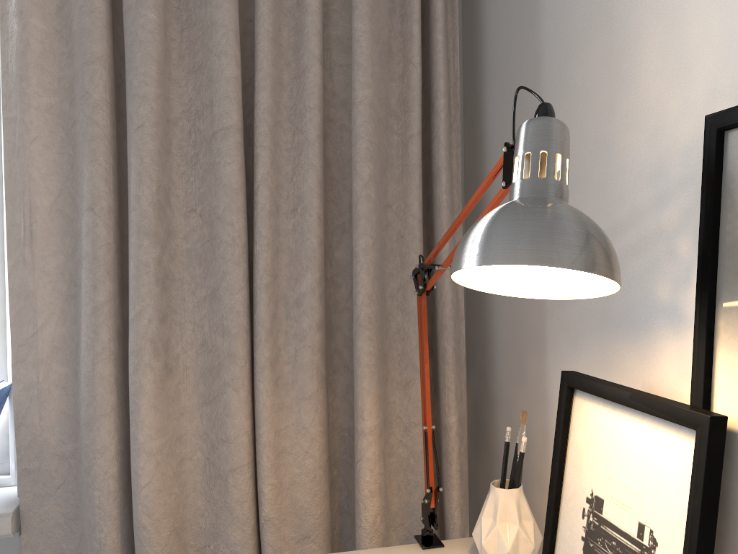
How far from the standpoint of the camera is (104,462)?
3.62 ft

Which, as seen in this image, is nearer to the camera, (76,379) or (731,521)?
(731,521)

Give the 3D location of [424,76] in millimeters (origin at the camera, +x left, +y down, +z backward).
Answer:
(-113, -405, -1308)

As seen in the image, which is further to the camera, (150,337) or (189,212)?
(189,212)

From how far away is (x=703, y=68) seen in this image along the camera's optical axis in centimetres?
70

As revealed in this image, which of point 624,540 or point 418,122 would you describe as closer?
point 624,540

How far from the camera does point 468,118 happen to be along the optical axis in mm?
1369

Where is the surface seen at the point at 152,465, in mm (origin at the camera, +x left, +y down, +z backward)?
(370, 326, -1093)

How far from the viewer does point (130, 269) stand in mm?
1102

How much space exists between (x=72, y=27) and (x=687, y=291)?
1.08 m

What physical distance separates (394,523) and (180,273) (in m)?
0.61

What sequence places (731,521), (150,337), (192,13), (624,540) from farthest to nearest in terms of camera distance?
(192,13) → (150,337) → (624,540) → (731,521)

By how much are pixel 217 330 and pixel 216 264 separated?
120mm

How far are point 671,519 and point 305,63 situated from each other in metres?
0.96

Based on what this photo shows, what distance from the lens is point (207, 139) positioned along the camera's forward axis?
1163 millimetres

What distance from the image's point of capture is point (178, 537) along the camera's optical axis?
113 cm

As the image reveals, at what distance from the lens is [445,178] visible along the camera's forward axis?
123cm

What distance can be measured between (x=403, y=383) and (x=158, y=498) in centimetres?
48

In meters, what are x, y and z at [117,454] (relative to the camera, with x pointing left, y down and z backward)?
(0.44, 0.31, -1.12)

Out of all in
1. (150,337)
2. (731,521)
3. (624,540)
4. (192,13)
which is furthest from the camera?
(192,13)

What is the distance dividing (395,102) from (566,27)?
15.0 inches

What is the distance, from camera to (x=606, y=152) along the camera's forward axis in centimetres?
88

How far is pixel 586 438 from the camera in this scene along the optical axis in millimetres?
771
